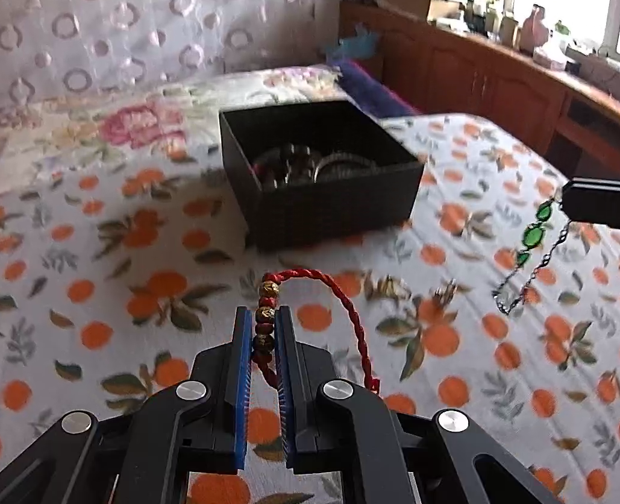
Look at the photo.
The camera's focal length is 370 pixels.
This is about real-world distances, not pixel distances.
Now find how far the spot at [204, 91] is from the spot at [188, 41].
87.9 cm
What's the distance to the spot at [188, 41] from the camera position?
172.1 cm
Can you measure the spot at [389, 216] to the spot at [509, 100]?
134.9 cm
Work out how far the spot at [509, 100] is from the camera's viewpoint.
125.0 cm
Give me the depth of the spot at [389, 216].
28.5 cm
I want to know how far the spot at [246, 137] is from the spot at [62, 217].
18.2 cm
